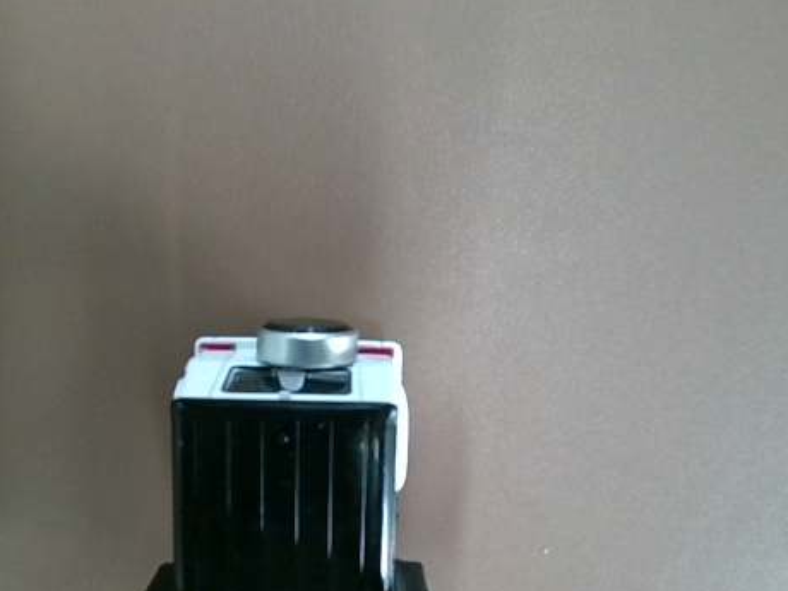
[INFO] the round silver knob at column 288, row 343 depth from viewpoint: 5 inches
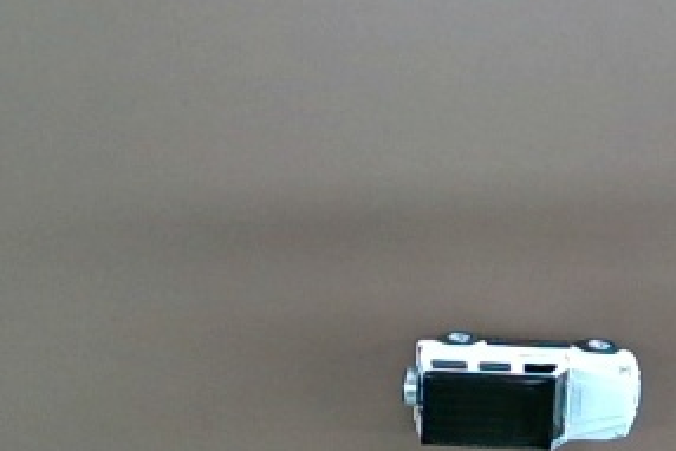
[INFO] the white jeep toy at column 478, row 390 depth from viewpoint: 19 inches
